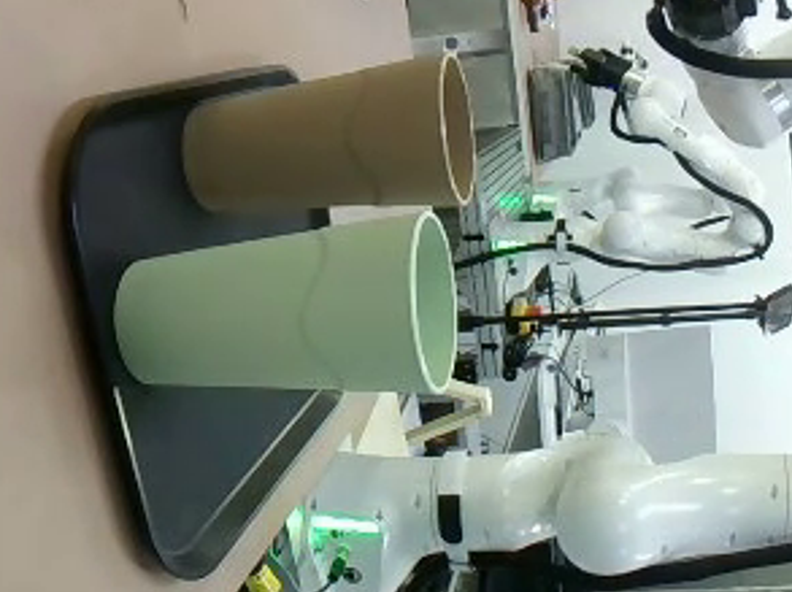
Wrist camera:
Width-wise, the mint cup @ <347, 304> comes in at 69 millimetres.
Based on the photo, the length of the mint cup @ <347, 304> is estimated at 164 millimetres.
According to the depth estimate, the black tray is 596 millimetres from the camera.
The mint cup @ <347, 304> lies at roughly 416 millimetres from the camera.
